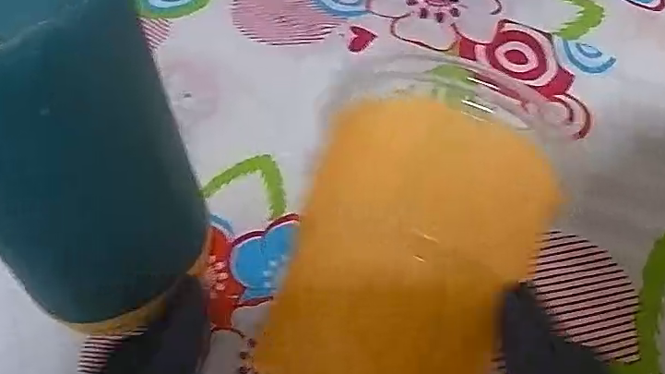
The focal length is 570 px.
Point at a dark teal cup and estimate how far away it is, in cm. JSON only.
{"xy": [22, 75], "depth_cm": 9.5}
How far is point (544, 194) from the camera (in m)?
0.129
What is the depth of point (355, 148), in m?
0.128
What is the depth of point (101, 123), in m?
0.114
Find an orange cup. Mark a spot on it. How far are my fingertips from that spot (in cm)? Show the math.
Where the fingertips would meet: at (347, 285), depth ~ 13.1 cm
Orange cup: at (433, 200), depth ~ 11.9 cm
Ahead = object depth - fingertip depth = 11.9 - 13.1 = -1.2 cm
Right of the fingertips ~ 1.8 cm
Down from the fingertips ~ -2.1 cm
Total distance = sqrt(ahead**2 + right**2 + down**2) = sqrt((-1.2)**2 + 1.8**2 + (-2.1)**2) = 3.0 cm
